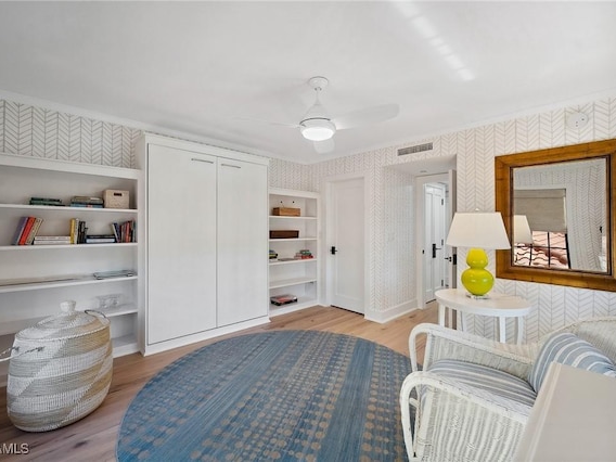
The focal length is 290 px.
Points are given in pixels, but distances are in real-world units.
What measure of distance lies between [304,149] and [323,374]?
2.84 metres

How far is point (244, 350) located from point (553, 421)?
2.89 meters

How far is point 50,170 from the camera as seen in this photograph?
248 centimetres

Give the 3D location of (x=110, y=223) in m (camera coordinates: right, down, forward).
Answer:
(-2.02, -0.07, 2.89)

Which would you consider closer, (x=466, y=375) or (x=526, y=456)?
(x=526, y=456)

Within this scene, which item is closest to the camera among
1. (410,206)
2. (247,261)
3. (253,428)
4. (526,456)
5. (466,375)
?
(526,456)

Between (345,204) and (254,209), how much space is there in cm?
151

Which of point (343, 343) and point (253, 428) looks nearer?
point (253, 428)

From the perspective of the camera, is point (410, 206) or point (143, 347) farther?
point (410, 206)

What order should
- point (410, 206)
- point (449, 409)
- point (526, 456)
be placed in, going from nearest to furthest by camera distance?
point (526, 456), point (449, 409), point (410, 206)

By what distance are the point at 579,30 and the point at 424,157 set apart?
5.79ft

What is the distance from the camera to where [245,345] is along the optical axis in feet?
9.83

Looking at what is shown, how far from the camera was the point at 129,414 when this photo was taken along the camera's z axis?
1891mm

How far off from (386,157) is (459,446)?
3202 millimetres

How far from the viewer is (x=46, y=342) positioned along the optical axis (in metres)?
1.75

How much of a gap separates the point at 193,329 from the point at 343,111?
2709mm

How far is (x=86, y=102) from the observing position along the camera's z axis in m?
2.55

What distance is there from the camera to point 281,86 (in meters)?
2.23

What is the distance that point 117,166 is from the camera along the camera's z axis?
2.92 meters

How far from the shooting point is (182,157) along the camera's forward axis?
2983mm

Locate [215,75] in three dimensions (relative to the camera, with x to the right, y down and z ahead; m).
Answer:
(-0.68, -1.14, 2.10)

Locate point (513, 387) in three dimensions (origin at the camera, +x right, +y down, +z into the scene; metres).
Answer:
(0.96, 0.73, 1.38)

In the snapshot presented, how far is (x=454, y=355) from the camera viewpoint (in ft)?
5.56
